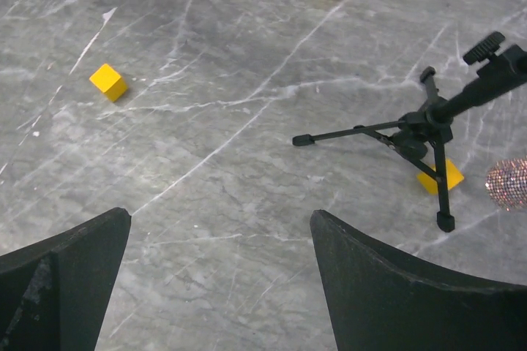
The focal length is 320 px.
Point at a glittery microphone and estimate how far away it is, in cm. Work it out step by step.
Position in the image: (509, 184)
Endpoints: (509, 159), (509, 210)
Span in pixels = 210 - 159 = 51 px
Real span: about 3.5 cm
Distance from the camera = focal length * real span / span in pixels = 320 * 3.5 / 51 = 22.0 cm
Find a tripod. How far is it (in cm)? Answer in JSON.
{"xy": [507, 72], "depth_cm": 18.7}
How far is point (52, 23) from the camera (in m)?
0.37
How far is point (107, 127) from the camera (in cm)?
34.6
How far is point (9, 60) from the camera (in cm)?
36.2
